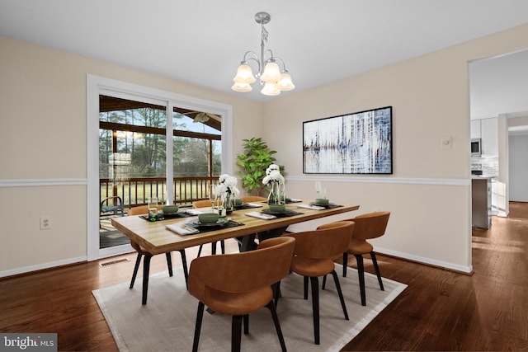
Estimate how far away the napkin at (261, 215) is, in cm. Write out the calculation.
Endpoints: (247, 212), (274, 218)
Actual span ≈ 22.6 cm
Apparent span = √((274 - 247)² + (218 - 212)²) = 28 px
Focal length ≈ 260 px
Distance = focal length · actual span / apparent span = 260 · 22.6 / 28 = 209.9 cm
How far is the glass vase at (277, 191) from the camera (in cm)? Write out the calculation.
Endpoints: (276, 181), (276, 204)
Actual span ≈ 24.0 cm
Apparent span = 204 - 181 = 23 px
Distance = focal length · actual span / apparent span = 260 · 24.0 / 23 = 271.3 cm
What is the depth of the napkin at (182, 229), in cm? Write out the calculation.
Endpoints: (167, 229), (197, 229)
Actual span ≈ 19.1 cm
Apparent span = 197 - 167 = 30 px
Distance = focal length · actual span / apparent span = 260 · 19.1 / 30 = 165.5 cm
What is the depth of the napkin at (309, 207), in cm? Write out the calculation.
Endpoints: (297, 205), (324, 209)
Actual span ≈ 27.3 cm
Apparent span = √((324 - 297)² + (209 - 205)²) = 27 px
Distance = focal length · actual span / apparent span = 260 · 27.3 / 27 = 262.9 cm
